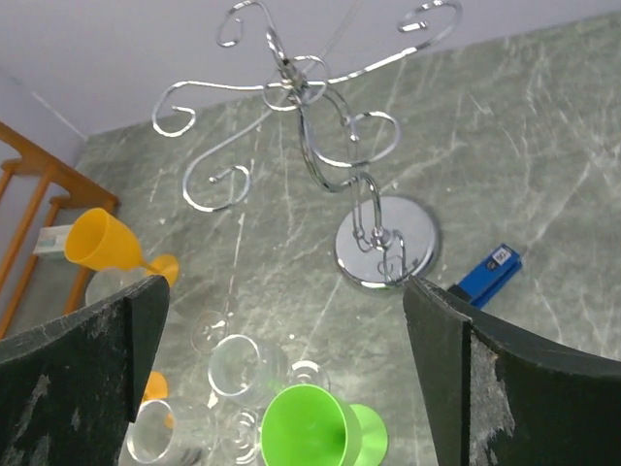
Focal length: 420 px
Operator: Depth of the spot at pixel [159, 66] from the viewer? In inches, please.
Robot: About 32 inches.
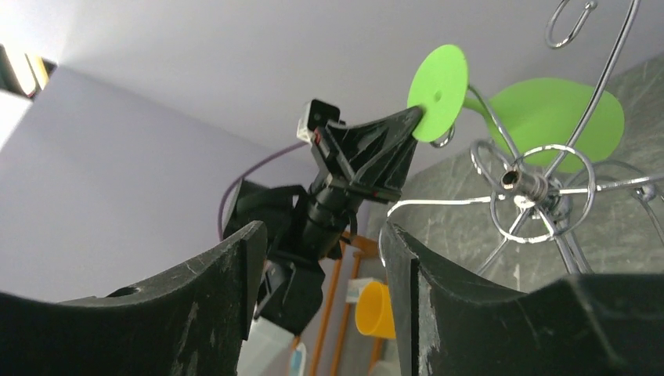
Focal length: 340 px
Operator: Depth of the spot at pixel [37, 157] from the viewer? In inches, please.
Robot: About 28 inches.
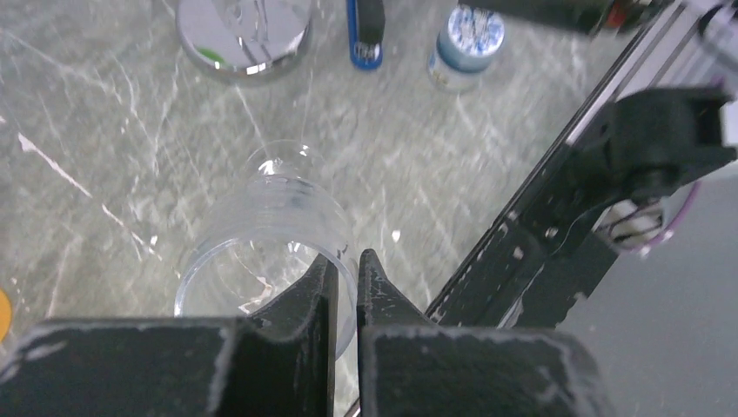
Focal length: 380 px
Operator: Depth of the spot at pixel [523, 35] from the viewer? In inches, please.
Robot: About 18 inches.
